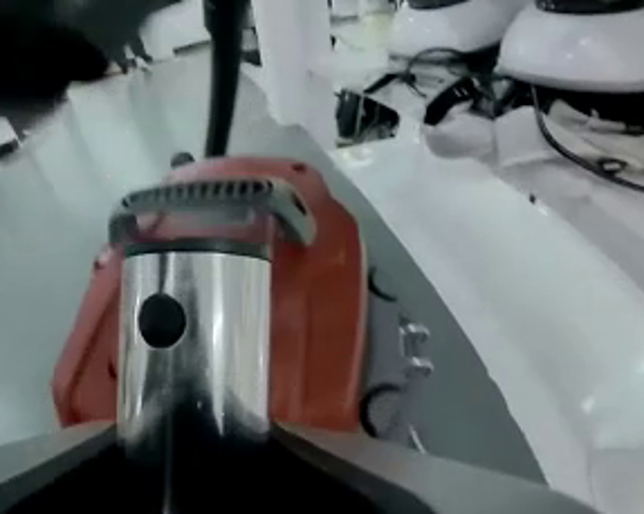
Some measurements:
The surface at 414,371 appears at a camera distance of 0.8 ft.
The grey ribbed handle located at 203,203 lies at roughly 0.6 ft from the camera.
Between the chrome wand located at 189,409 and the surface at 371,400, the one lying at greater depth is the surface at 371,400.
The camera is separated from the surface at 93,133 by 5.6 ft.
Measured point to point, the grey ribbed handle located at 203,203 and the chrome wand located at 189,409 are 0.5 ft apart.
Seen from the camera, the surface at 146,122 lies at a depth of 5.7 ft.
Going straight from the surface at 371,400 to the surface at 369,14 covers 20.2 ft.
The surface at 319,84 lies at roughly 4.3 ft from the camera.
